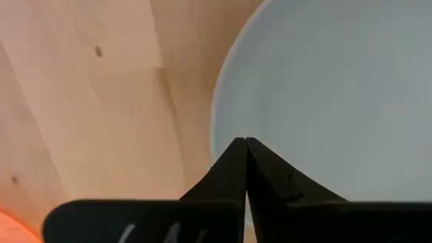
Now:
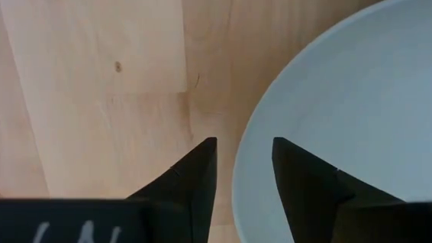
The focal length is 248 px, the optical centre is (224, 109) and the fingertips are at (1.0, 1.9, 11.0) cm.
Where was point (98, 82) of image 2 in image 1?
[83, 67]
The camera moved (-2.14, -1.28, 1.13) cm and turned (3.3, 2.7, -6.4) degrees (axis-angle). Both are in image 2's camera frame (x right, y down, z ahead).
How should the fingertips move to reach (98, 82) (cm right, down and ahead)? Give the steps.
In image 1: (83, 67)
Lens distortion: small
Corrected for the turn = (83, 67) rotated by (-3.3, -2.7, 6.4) degrees = (74, 64)
Shift in x = 74 - 98 = -24 px
Pixels from centre = 74 - 224 = -150 px
Depth = (focal length × move right - pixels from centre × move ahead) / shift = (248 × (-2.14) - (-150) × 1.13) / (-24) = (-530.72 - (-169.5)) / (-24) = -361.22 / (-24) = 15.1 cm
Right of the camera = (x - centre x) × depth / focal length = (98 - 224) × 15.1 / 248 = -7.7 cm
Down from the camera = (y - centre y) × depth / focal length = (82 - 109) × 15.1 / 248 = -1.6 cm
Offset = (right, down, depth) - fingertips = (-7.7, -1.6, 15.1) - (1.0, 1.9, 11.0) = (-8.7, -3.5, 4.1) cm
Between the fingers? no
